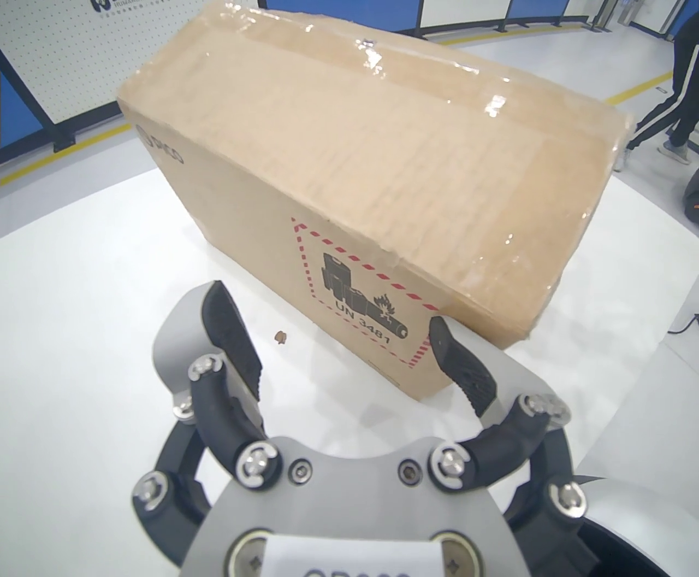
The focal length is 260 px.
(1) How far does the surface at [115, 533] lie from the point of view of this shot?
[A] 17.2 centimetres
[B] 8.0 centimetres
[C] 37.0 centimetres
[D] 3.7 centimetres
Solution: A
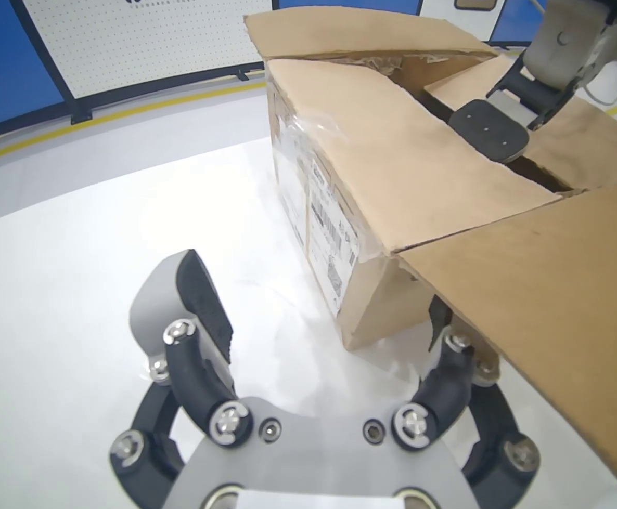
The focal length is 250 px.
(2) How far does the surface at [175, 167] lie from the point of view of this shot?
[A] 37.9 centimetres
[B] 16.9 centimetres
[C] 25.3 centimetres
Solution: A
